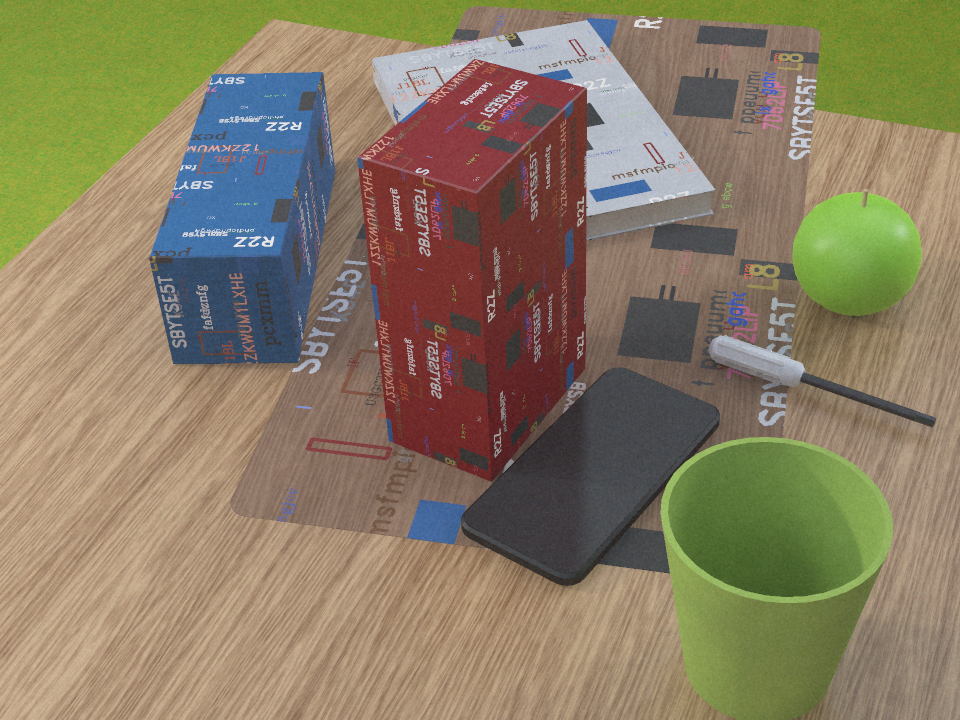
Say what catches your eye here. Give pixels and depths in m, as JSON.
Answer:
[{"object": "phone", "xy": [590, 475], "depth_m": 0.737}, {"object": "cup", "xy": [770, 547], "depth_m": 0.657}]

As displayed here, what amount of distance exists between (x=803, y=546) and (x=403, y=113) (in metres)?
0.46

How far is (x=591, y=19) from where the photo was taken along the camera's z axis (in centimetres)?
112.0

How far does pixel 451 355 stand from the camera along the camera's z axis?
707 mm

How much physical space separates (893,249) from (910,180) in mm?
161

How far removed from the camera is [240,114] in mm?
889

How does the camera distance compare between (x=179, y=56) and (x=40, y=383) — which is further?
(x=179, y=56)

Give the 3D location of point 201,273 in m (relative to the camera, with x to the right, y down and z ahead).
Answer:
(-0.147, -0.046, 0.787)

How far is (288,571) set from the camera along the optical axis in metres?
0.71

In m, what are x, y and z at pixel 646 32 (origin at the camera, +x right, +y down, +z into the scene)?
(0.123, -0.242, 1.101)

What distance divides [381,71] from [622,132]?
0.18m

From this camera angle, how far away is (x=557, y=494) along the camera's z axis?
728 millimetres

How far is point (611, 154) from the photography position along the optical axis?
94.2cm

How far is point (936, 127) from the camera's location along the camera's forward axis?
7.234 ft

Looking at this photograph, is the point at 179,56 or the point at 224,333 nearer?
the point at 224,333

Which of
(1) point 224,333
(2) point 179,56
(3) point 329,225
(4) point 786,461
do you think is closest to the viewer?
(4) point 786,461

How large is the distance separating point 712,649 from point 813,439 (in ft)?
0.63

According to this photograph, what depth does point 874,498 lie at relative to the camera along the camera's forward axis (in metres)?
0.60
